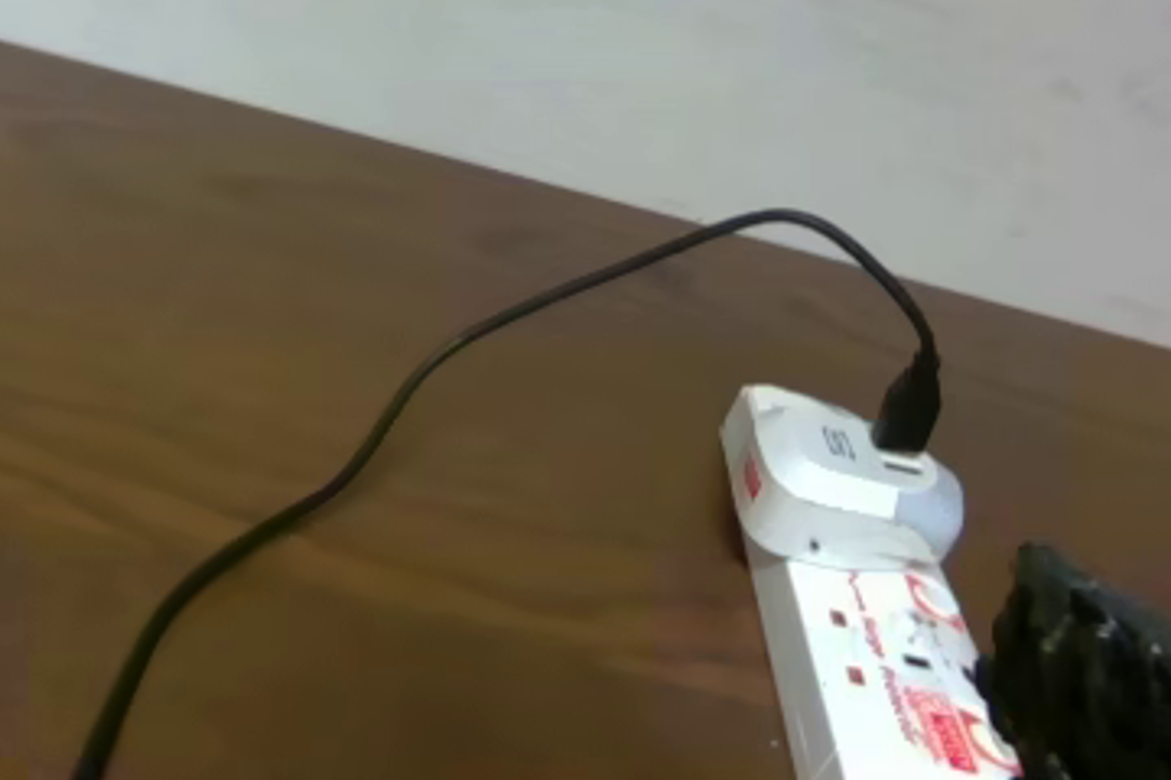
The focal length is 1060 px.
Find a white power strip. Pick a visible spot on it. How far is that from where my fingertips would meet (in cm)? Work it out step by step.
Where the fingertips would meet: pixel (433, 685), depth ~ 9.5 cm
White power strip: pixel (886, 697), depth ~ 29.1 cm
Forward = object depth - fingertip depth = 29.1 - 9.5 = 19.6 cm
Right of the fingertips ~ 12.5 cm
Down from the fingertips ~ 7.6 cm
Distance = sqrt(forward**2 + right**2 + down**2) = sqrt(19.6**2 + 12.5**2 + 7.6**2) = 24.5 cm
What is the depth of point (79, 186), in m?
0.488
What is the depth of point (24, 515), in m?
0.314
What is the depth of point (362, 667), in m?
0.292
